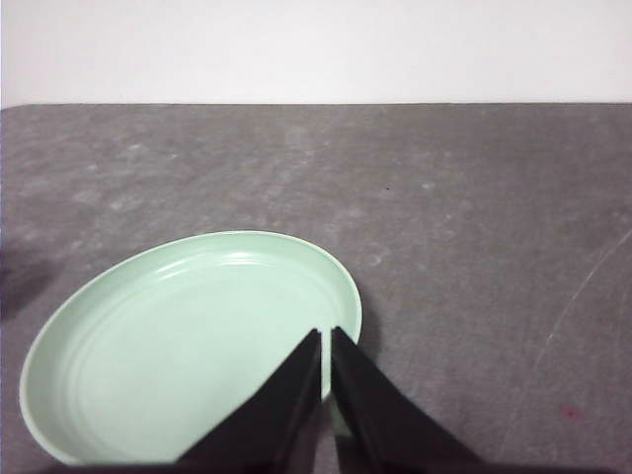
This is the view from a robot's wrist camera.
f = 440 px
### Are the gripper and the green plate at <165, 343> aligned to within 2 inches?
No

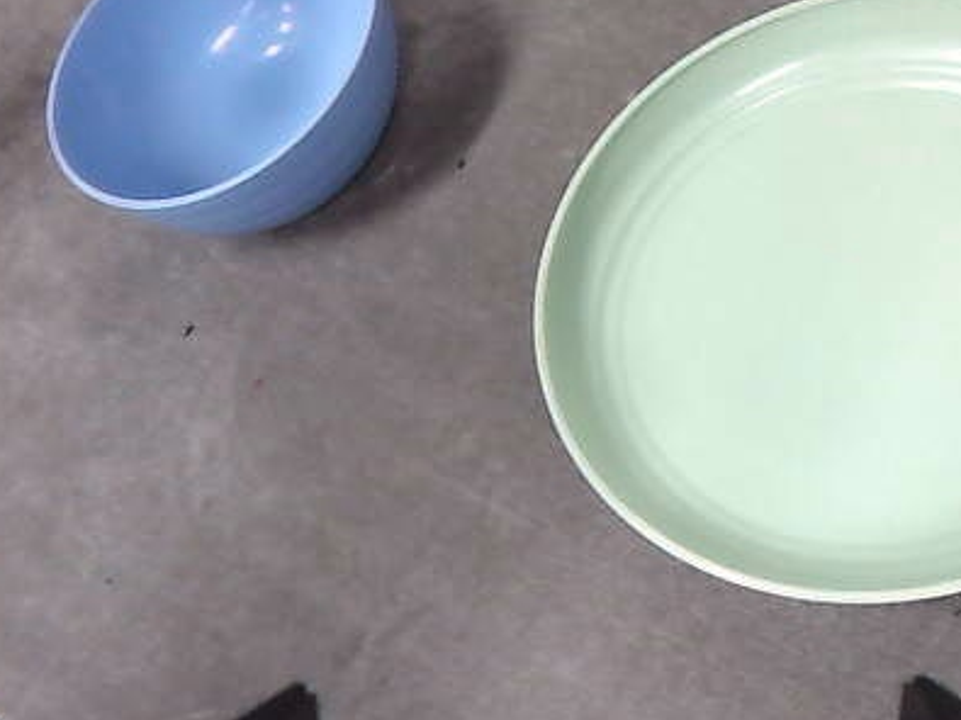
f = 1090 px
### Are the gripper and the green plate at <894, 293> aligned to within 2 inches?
No

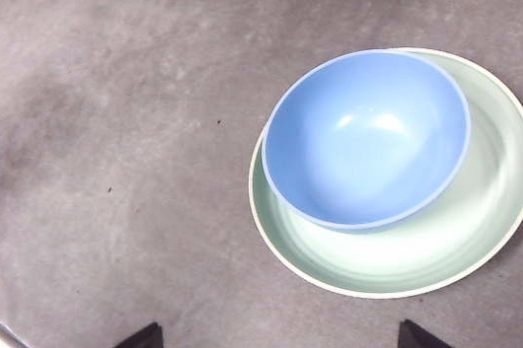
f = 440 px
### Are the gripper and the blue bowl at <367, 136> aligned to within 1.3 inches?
No

